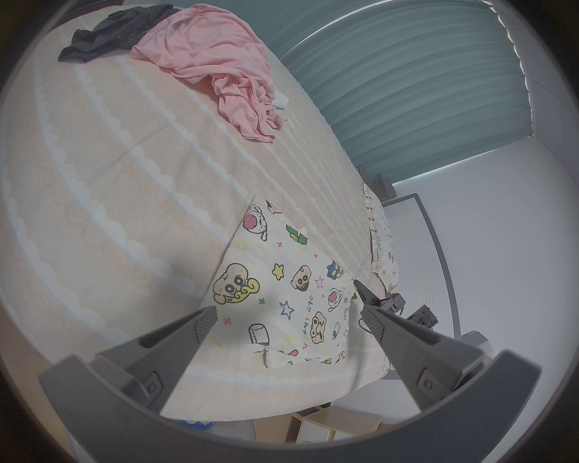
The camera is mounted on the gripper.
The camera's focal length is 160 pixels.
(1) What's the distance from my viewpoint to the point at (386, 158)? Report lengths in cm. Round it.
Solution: 136 cm
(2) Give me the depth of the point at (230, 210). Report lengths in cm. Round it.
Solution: 21 cm
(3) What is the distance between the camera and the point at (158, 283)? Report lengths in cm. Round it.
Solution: 12 cm
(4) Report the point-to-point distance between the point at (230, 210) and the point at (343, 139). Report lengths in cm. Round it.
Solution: 154 cm
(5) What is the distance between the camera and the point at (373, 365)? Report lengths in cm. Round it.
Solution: 50 cm
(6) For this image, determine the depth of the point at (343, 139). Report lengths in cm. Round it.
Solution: 133 cm
